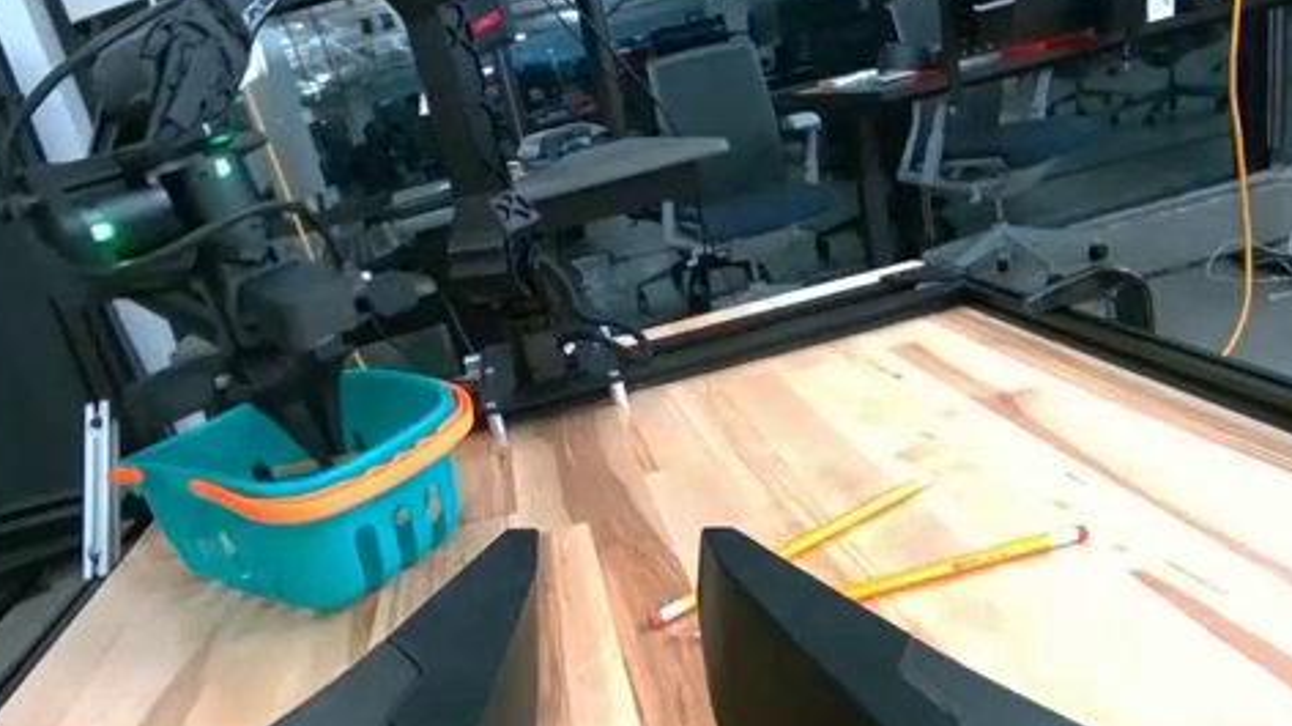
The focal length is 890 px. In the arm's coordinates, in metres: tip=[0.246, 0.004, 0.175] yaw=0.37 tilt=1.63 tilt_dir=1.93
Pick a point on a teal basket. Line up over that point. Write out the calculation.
Teal basket: at (305, 562)
Where the gripper would land: below the picture
Error right in the picture ≈ -0.183 m
Error up in the picture ≈ 0.351 m
Picture right, in the arm's axes = (cos(yaw), sin(yaw)) = (cos(0.37), sin(0.37)) = (0.932, 0.362)
Picture up, in the arm's axes = (-sin(yaw), cos(yaw)) = (-0.362, 0.932)
Move = error right × picture right + error up × picture up = -0.183 × (0.932, 0.362) + 0.351 × (-0.362, 0.932) = (-0.298, 0.261) m
New position = tip + move = (0.246, 0.004) + (-0.298, 0.261) = (-0.052, 0.265) m
Length of the move = √((-0.298)² + 0.261²) = 0.396 m
Lined up before moving (within 0.02 m)? 0.396 ≥ 0.02, so no
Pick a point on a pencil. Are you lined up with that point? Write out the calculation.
Pencil: at (871, 508)
Where the gripper would land: below the picture
Error right in the picture ≈ 0.130 m
Error up in the picture ≈ 0.347 m
Picture right, in the arm's axes = (cos(yaw), sin(yaw)) = (cos(0.37), sin(0.37)) = (0.932, 0.362)
Picture up, in the arm's axes = (-sin(yaw), cos(yaw)) = (-0.362, 0.932)
Move = error right × picture right + error up × picture up = 0.130 × (0.932, 0.362) + 0.347 × (-0.362, 0.932) = (-0.004, 0.370) m
New position = tip + move = (0.246, 0.004) + (-0.004, 0.370) = (0.242, 0.374) m
Length of the move = √((-0.004)² + 0.370²) = 0.370 m
Lined up (within 0.02 m)? 0.370 ≥ 0.02, so no
